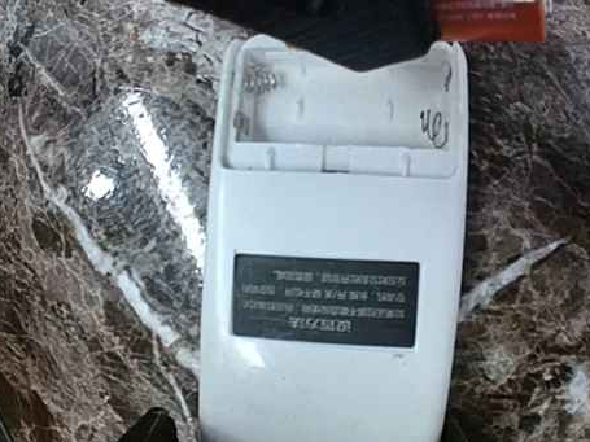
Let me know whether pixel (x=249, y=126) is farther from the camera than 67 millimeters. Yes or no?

Yes

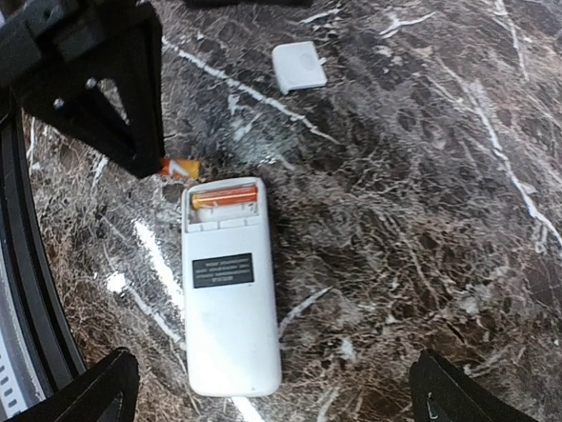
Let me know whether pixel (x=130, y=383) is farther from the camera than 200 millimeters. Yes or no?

No

